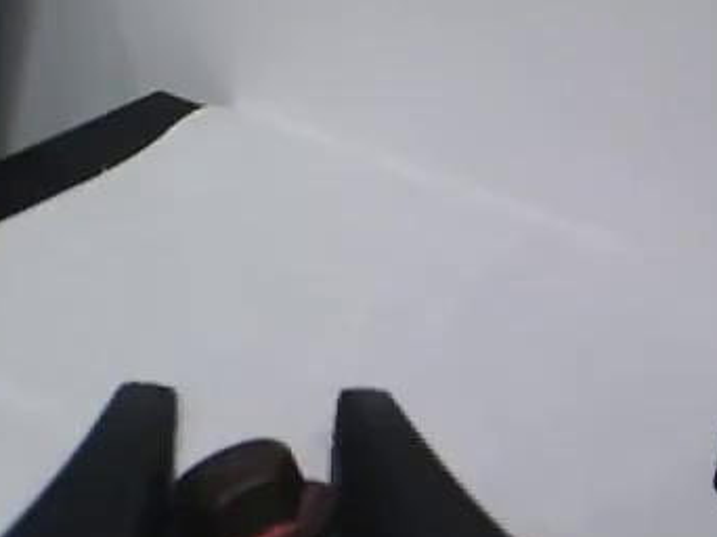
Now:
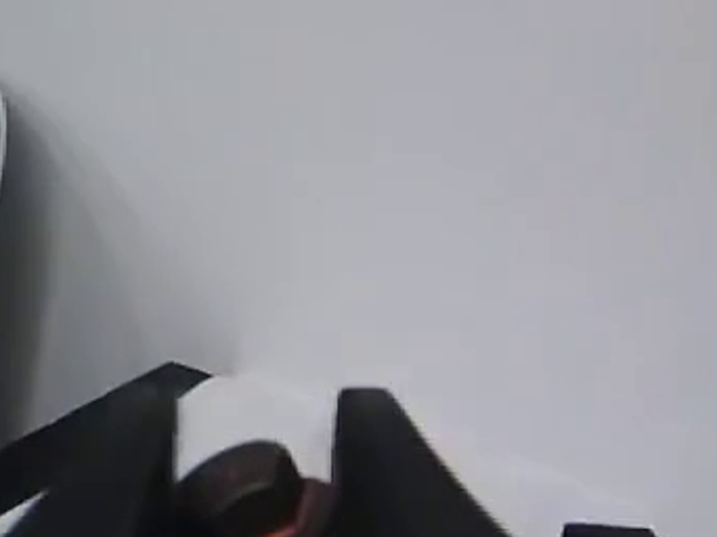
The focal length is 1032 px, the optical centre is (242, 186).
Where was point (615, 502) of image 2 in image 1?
[601, 233]
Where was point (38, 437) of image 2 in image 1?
[31, 151]
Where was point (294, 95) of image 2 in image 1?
out of view
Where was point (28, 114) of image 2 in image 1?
out of view
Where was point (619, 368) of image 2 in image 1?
[625, 104]
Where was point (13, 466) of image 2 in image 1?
[7, 176]
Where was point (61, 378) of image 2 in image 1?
[45, 99]
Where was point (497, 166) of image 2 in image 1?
out of view
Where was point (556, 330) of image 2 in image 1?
[566, 64]
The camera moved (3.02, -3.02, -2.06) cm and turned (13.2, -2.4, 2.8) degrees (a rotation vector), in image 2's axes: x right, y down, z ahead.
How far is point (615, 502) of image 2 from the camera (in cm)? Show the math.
Same point in image 1: (601, 233)
Lens distortion: small
Corrected for the turn = (601, 233) rotated by (-13.2, 2.4, -2.8) degrees = (673, 461)
Shift in x = 673 - 615 = 58 px
Pixels from centre = 673 - 242 = 431 px
Depth = (focal length * move right - pixels from centre * move ahead) / shift = (1032 * 3.02 - 431 * (-2.06)) / 58 = (3116.64 - (-887.86)) / 58 = 4004.5 / 58 = 69.0 cm
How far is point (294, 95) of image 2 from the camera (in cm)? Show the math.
Same point in image 1: out of view, so can't triangulate
Depth ~ 77.5 cm
